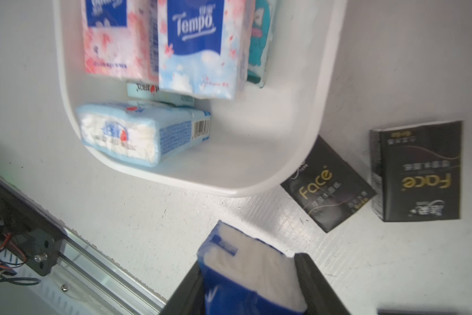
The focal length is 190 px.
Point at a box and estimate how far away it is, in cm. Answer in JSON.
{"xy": [415, 152], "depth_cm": 12.1}
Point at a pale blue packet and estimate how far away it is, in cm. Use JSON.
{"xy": [145, 132], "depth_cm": 9.9}
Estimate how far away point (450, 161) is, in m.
0.119
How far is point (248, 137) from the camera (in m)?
0.157
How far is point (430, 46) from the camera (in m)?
0.124
